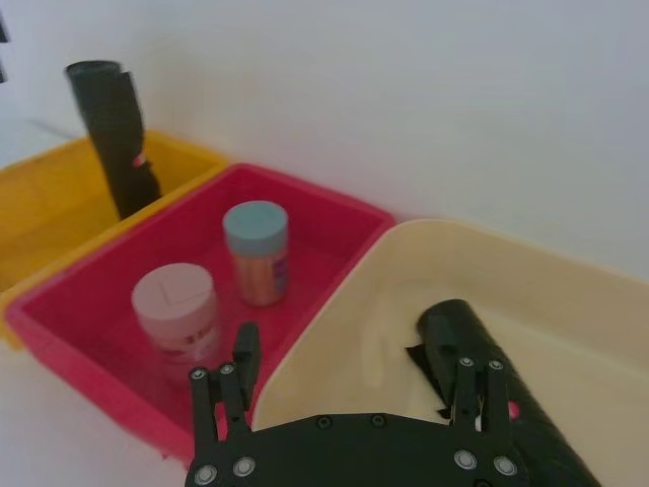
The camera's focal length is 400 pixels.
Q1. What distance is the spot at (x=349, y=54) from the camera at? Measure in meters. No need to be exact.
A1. roughly 0.32 meters

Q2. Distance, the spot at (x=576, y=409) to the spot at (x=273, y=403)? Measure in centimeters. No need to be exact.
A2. roughly 22 centimeters

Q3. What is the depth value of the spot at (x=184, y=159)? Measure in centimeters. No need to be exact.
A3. roughly 47 centimeters

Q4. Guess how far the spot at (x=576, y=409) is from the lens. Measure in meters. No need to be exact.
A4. roughly 0.28 meters

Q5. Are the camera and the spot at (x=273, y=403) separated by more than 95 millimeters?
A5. yes

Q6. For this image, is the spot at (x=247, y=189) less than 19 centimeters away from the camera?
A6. no

